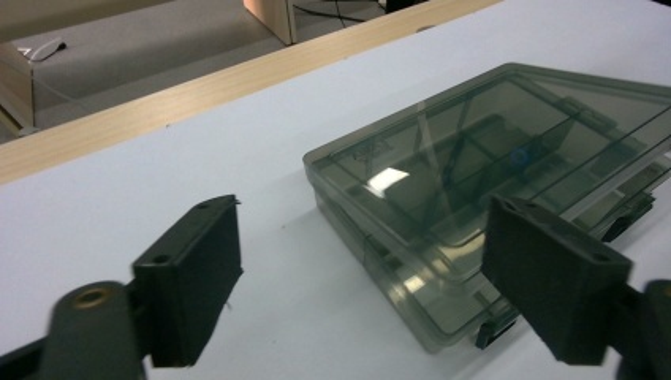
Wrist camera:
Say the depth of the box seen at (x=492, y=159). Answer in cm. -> It's about 25.6 cm away.
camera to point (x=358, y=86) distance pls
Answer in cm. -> Roughly 35.1 cm.
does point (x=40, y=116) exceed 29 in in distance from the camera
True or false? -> True.
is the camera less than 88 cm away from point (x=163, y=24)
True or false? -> False.
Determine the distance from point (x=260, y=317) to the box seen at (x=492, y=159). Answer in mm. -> I get 197 mm.
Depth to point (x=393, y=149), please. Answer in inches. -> I'd say 9.9 in.
